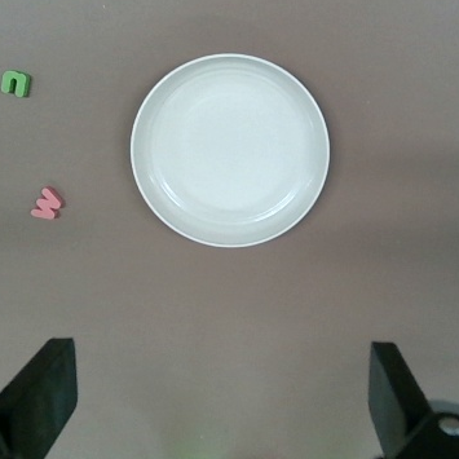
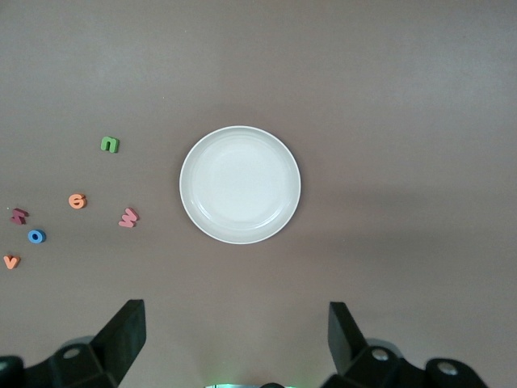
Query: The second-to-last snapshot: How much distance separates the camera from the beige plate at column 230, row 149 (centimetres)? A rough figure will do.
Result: roughly 52 centimetres
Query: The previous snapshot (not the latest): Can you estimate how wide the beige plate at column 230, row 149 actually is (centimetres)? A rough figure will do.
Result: roughly 20 centimetres
